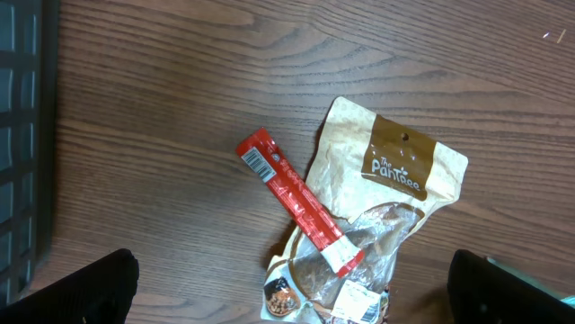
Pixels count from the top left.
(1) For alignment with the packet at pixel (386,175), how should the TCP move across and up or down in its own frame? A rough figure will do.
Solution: 0.09 meters right, 0.05 meters down.
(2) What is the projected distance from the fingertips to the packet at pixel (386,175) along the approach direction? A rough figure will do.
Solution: 0.16 meters.
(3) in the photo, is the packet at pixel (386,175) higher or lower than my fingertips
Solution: Higher.
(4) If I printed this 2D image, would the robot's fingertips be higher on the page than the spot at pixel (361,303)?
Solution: Yes.
